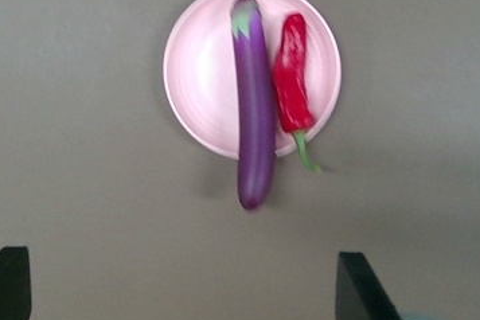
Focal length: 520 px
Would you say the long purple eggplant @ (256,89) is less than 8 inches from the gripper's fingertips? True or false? false
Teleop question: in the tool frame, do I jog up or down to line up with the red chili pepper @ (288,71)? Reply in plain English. The gripper should go up.
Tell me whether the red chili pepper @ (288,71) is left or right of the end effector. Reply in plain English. Hmm, right.
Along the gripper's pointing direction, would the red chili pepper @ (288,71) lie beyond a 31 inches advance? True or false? false
